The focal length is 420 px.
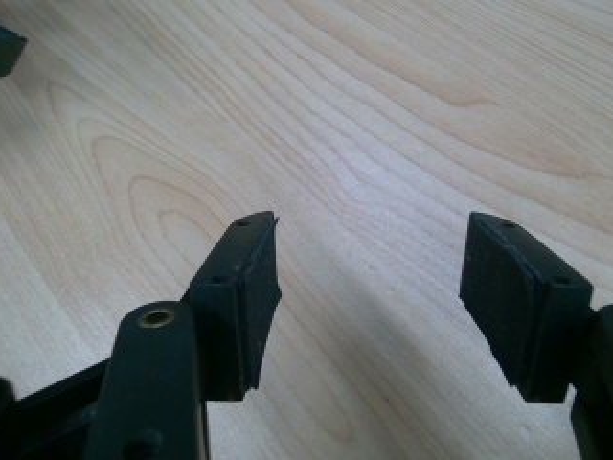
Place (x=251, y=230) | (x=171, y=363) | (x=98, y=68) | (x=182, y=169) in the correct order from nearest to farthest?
(x=171, y=363)
(x=251, y=230)
(x=182, y=169)
(x=98, y=68)

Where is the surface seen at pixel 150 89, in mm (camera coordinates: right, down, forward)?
(-69, -63, 191)

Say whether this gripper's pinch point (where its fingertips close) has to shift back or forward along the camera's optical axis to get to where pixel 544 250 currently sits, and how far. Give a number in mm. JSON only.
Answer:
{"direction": "back", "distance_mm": 33}

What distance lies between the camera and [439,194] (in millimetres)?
152

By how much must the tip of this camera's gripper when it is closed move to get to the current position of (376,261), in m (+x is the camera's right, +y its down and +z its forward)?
(0.008, 0.004, 0.031)

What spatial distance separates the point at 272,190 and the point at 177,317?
0.095 m

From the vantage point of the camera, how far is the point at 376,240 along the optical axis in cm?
14.6

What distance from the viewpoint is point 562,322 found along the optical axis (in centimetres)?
6.9

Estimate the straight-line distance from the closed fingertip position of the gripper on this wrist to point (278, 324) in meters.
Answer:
0.043

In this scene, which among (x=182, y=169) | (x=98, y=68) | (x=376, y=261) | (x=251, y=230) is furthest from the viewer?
(x=98, y=68)

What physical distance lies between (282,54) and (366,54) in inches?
1.53

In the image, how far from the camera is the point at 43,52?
0.209 m

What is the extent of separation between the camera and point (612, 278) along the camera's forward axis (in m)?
0.131

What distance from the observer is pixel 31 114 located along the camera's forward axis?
0.190 meters

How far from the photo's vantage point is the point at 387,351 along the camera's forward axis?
0.423 feet

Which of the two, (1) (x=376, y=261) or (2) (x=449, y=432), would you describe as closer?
(2) (x=449, y=432)

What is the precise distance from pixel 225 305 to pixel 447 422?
8.3 cm

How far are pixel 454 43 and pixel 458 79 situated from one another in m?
0.023

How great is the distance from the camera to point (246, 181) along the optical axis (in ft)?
0.534

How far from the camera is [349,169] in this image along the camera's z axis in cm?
16.0

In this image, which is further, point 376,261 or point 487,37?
point 487,37

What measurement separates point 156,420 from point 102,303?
0.108 metres

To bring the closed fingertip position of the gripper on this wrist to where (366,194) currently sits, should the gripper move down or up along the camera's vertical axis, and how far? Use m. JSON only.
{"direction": "up", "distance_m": 0.020}

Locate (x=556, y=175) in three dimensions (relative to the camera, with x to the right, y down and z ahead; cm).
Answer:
(9.4, -2.1, 15.0)

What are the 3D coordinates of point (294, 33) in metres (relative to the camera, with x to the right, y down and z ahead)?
(-0.005, -0.093, 0.198)

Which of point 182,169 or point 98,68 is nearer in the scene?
point 182,169
